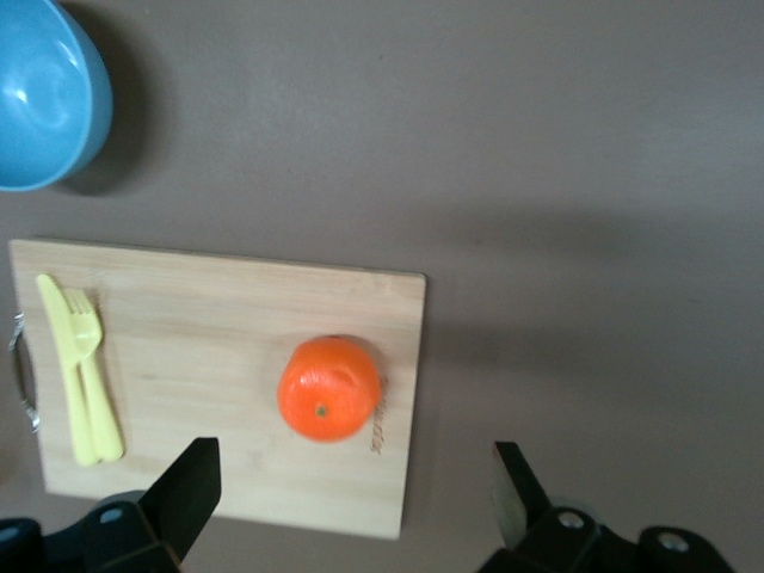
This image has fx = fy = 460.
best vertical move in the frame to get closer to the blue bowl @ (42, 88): up
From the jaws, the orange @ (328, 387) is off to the left as seen in the photo.
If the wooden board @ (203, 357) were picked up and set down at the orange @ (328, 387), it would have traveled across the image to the right.
